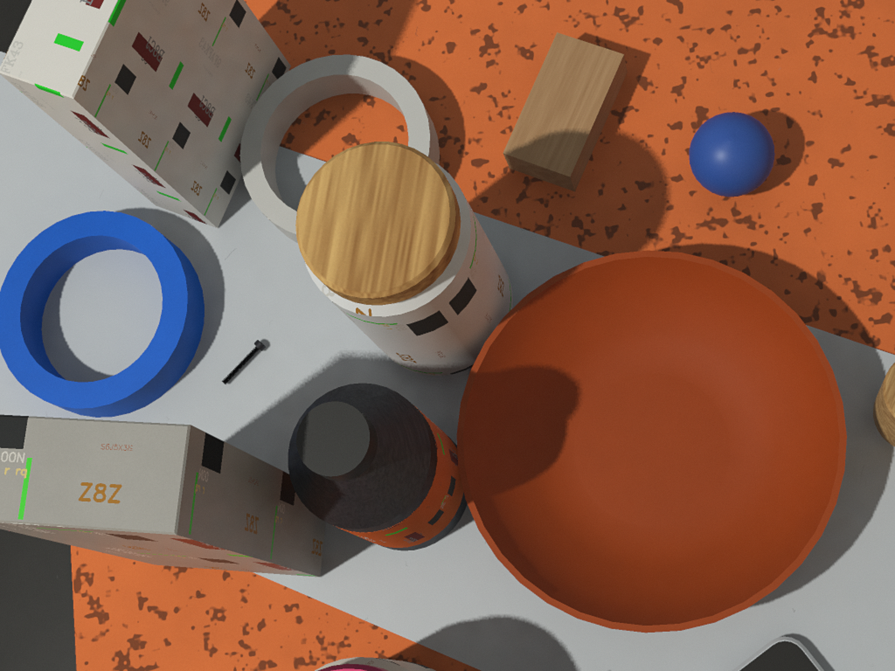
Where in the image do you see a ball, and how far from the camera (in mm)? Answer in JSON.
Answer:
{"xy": [731, 154], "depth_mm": 674}

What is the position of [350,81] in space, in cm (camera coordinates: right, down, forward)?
(-4.9, -12.9, 74.5)

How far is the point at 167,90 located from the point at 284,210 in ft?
0.305

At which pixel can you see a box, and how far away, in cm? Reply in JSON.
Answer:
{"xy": [154, 495], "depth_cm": 52.9}

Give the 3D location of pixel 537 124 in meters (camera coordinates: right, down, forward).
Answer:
(0.044, -0.103, 0.714)

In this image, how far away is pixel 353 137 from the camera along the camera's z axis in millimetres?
756

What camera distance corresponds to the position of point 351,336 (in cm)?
72.8

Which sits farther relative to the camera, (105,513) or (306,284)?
(306,284)

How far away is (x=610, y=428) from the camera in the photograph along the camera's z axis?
0.688 metres

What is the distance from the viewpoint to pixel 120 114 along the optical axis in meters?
0.630

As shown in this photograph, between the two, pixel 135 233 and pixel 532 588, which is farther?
pixel 135 233

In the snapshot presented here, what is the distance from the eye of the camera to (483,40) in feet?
2.475

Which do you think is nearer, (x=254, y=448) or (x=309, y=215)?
(x=309, y=215)

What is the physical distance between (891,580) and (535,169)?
253 mm

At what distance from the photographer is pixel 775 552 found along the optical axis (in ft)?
2.096

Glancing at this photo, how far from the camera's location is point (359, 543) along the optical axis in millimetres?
702

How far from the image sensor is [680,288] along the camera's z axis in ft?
2.220

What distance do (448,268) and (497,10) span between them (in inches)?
8.49

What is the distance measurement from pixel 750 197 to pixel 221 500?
30.2 cm
